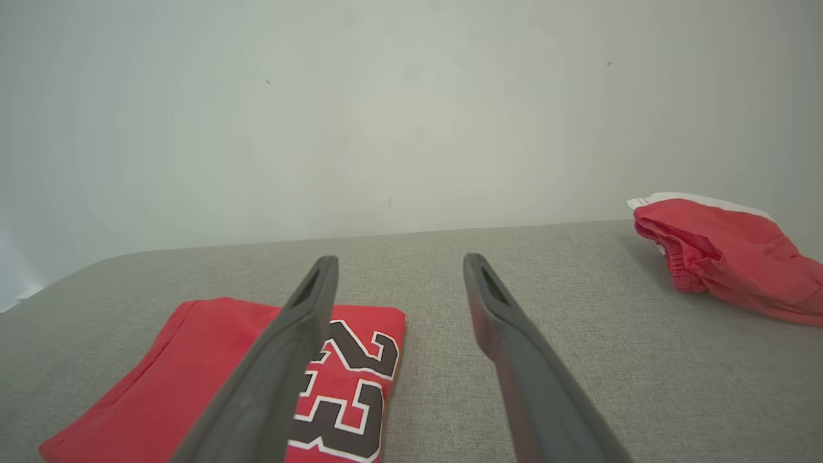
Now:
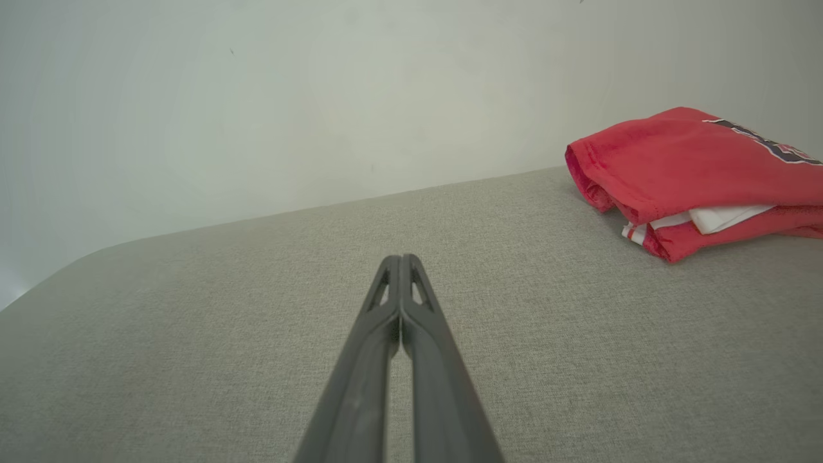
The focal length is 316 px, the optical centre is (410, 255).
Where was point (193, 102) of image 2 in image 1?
[227, 126]
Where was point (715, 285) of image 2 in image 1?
[734, 376]
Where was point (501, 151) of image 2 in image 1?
[519, 200]
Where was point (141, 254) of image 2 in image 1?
[155, 269]
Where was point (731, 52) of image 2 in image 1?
[756, 125]
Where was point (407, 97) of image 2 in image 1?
[431, 141]
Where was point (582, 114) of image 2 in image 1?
[602, 172]
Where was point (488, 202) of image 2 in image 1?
[503, 256]
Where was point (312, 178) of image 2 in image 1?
[331, 208]
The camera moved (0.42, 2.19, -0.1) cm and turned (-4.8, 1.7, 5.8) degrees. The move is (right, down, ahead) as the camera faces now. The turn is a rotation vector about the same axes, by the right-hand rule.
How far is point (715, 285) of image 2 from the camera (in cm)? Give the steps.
In image 1: (734, 376)
Lens distortion: too large to triangulate
Depth ≈ 21.8 cm
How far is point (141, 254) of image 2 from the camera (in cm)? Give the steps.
In image 1: (155, 269)
Lens distortion: small
Without the rotation = (155, 269) rotated by (4.8, -1.7, -5.8) degrees = (142, 269)
Parallax in y = 269 - 254 = 15 px
Pixels from centre = 269 - 255 = 14 px
Depth = (focal length · move down - pixels from centre · move ahead) / parallax = (316 · 2.19 - 14 · (-0.1)) / 15 = (692.04 - (-1.4)) / 15 = 693.44 / 15 = 46.2 cm
